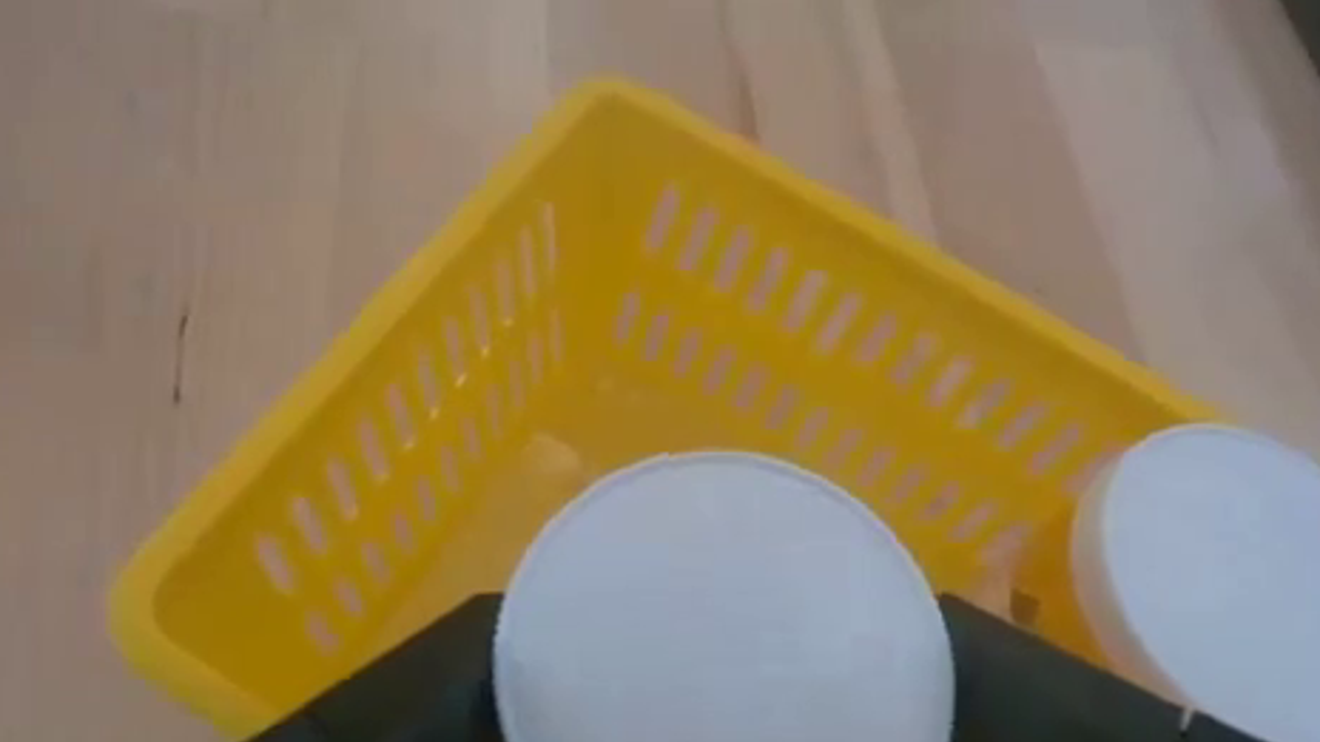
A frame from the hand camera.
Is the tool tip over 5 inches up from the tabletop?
no
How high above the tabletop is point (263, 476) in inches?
2.0
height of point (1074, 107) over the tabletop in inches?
0.0
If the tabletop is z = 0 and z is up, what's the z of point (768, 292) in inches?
1.5
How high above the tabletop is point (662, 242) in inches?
1.4
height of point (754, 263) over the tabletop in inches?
1.6
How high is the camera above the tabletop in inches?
6.2
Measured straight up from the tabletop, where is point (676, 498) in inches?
2.9
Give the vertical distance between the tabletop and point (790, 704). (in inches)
2.9
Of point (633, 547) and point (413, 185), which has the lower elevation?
point (413, 185)
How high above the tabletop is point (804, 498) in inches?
2.9
